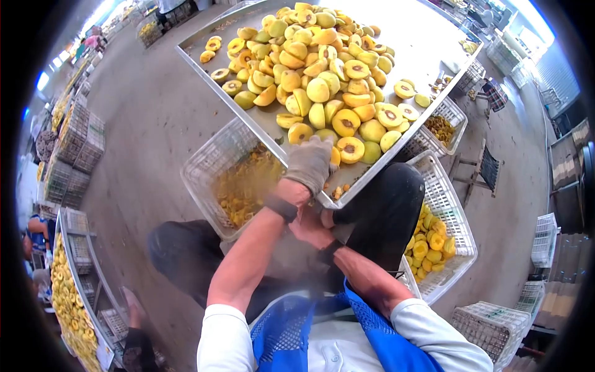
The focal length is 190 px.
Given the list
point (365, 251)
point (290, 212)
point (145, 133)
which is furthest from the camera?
point (145, 133)

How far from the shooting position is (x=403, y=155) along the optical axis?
921 millimetres

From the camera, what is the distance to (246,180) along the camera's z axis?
2.769 ft

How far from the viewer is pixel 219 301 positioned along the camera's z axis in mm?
246

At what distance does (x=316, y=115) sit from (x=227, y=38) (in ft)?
2.393

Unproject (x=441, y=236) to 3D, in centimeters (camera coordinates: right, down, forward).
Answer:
(58.2, 19.5, 65.4)

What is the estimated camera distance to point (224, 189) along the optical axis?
817 mm

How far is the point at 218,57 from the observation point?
60.1cm

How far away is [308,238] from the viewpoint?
1.435 feet

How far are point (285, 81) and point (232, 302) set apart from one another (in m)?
0.517

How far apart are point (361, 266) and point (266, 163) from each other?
25.68 inches

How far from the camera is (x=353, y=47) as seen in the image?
1.487ft

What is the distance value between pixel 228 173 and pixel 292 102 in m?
0.526

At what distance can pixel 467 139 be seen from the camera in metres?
0.957

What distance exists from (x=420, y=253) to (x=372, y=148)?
54.0 cm

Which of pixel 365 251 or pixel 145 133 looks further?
pixel 145 133

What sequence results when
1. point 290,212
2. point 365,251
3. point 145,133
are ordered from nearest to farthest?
point 290,212 → point 365,251 → point 145,133

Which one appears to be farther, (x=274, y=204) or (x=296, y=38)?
(x=296, y=38)

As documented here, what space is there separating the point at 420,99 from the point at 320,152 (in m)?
0.474

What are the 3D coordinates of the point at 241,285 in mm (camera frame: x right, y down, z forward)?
(-105, 153, 271)

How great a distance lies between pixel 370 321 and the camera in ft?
0.696

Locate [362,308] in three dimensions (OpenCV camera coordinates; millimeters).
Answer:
(87, 180, 244)
